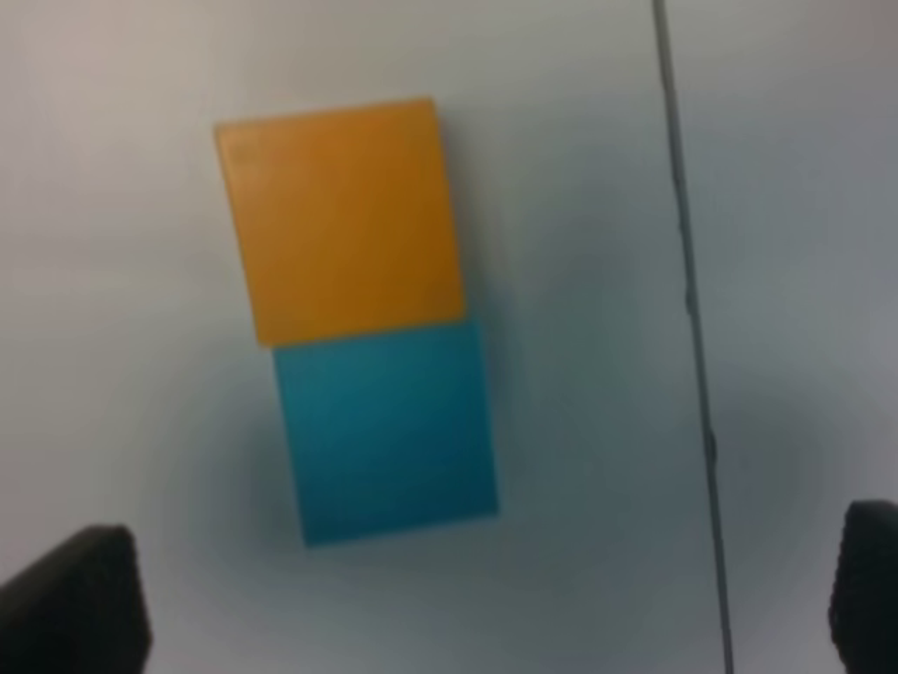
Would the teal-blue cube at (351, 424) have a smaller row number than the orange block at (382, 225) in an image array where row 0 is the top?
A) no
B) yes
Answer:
A) no
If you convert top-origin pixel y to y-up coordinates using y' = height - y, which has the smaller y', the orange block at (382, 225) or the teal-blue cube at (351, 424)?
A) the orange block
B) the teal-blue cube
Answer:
B) the teal-blue cube
